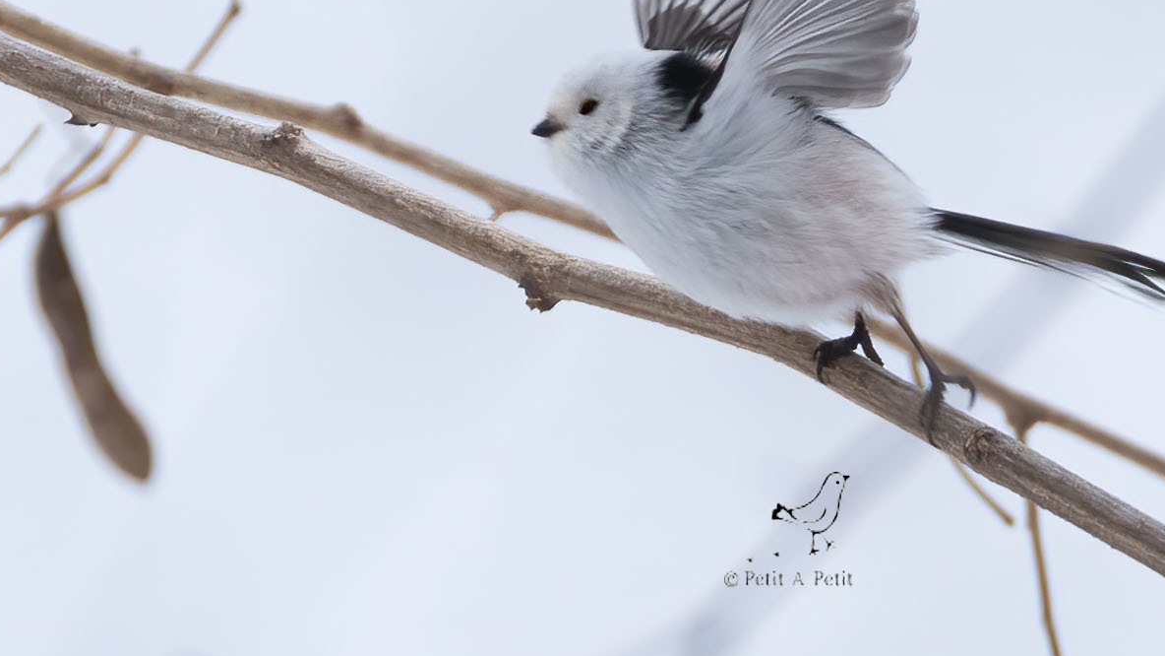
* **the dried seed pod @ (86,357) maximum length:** 5.5 centimeters.
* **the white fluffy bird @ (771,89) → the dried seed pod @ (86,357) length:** 14.9 centimeters.
